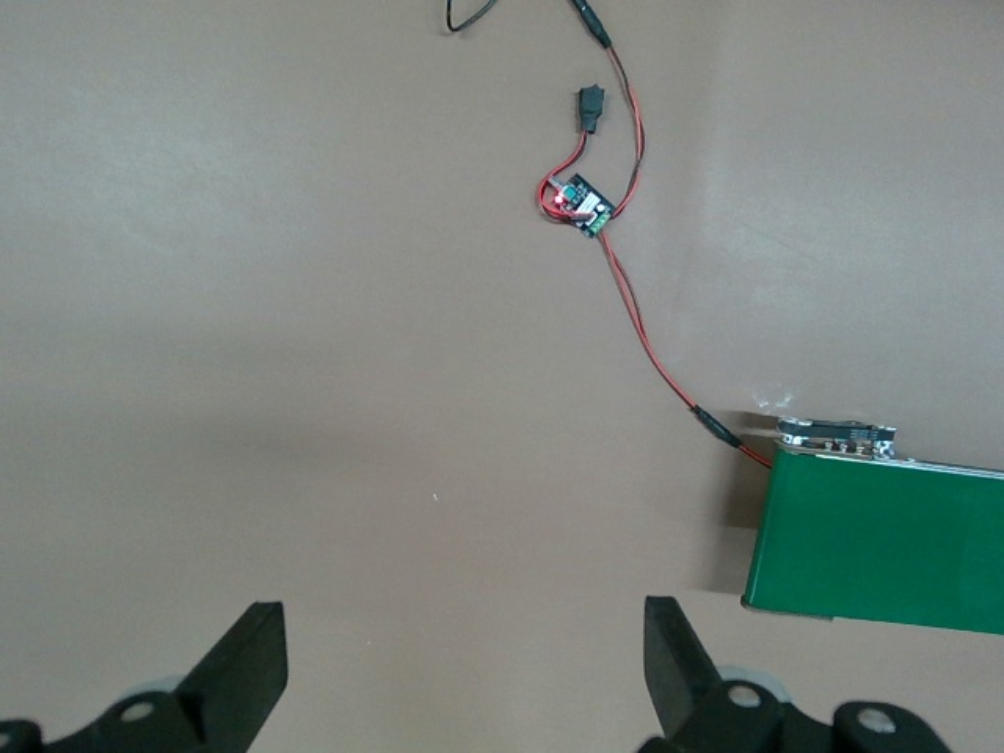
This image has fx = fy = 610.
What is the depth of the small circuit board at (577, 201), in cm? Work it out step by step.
Physical size ≈ 5.2 cm
Endpoints: (561, 186), (604, 225)
Apparent size = sqrt((604 - 561)^2 + (225 - 186)^2) = 58 px
Depth = focal length * physical size / apparent size = 610 * 5.2 / 58 = 54.7 cm
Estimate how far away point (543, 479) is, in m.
0.595
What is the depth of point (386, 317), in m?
0.566
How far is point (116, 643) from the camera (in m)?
0.613
